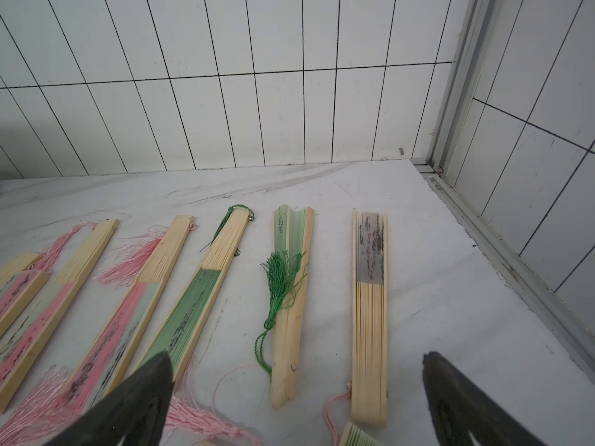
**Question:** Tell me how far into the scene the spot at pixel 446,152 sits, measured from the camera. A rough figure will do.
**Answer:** Roughly 45 cm.

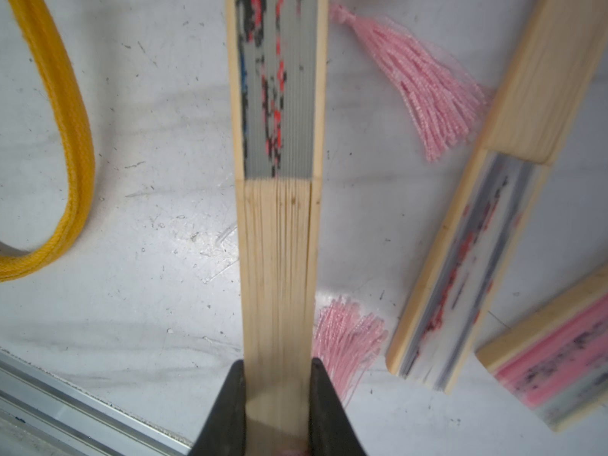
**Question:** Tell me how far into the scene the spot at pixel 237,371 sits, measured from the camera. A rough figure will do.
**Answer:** Roughly 8 cm.

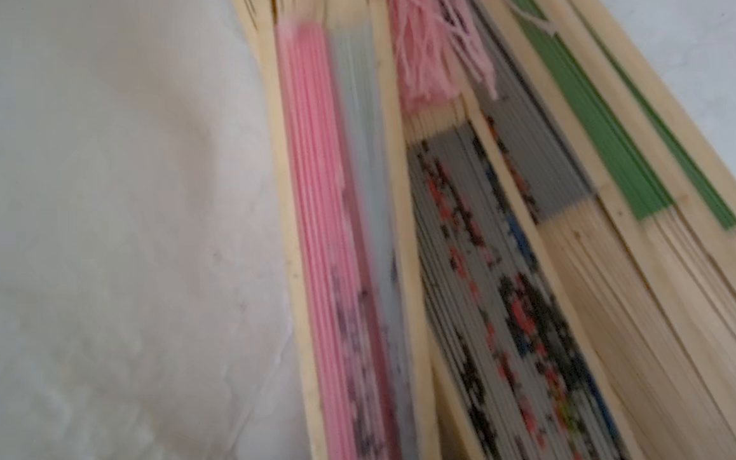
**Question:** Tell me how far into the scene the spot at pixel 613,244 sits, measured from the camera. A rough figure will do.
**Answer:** Roughly 11 cm.

